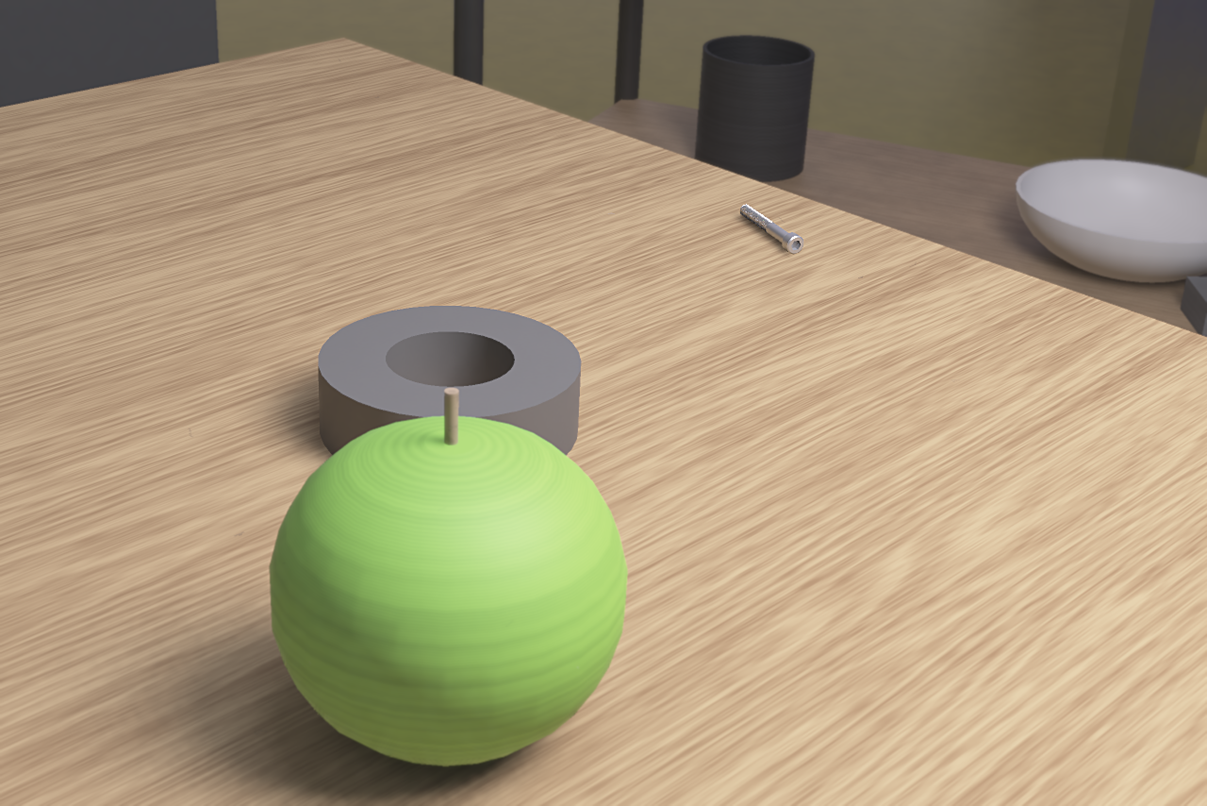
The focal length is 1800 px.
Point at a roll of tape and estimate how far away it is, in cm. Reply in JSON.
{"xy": [448, 361], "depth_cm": 46.5}
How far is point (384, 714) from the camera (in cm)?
30.8
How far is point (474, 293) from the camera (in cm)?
53.2
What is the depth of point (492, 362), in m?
0.462
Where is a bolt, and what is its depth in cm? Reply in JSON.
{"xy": [773, 229], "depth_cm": 57.9}
